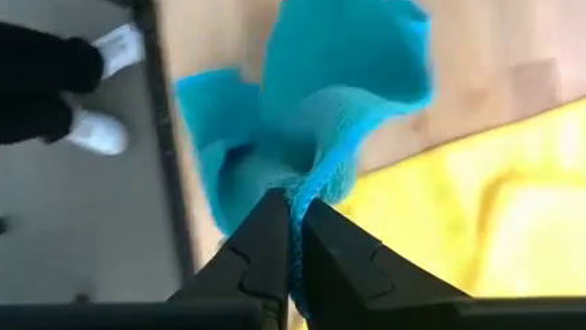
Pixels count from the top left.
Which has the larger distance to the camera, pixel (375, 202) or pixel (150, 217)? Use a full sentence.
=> Seen from the camera, of pixel (375, 202) and pixel (150, 217) the further one is pixel (150, 217).
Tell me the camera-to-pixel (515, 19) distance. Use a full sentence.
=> The camera is separated from pixel (515, 19) by 29.8 cm.
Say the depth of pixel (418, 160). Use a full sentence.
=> In camera coordinates, pixel (418, 160) has a depth of 31.4 cm.
